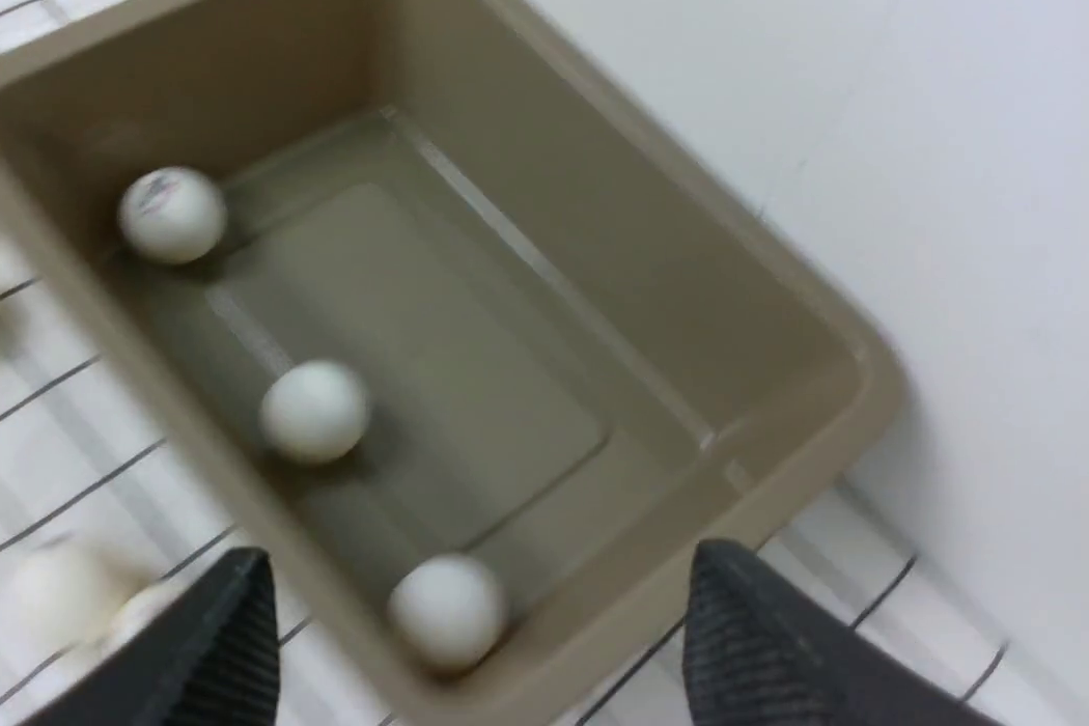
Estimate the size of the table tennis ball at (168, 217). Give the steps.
Physical span ≈ 4.3 cm
Edges: (127, 239), (220, 192)
Apparent span = √((220 - 127)² + (239 - 192)²) = 104 px
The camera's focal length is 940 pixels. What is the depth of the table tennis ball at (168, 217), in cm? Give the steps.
Distance = focal length × physical span / apparent span = 940 × 4.3 / 104 = 38.9 cm
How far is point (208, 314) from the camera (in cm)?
40.5
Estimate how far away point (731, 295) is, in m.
0.369
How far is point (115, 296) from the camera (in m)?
0.403
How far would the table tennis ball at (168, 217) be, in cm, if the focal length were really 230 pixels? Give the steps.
Distance = focal length × physical span / apparent span = 230 × 4.3 / 104 = 9.5 cm
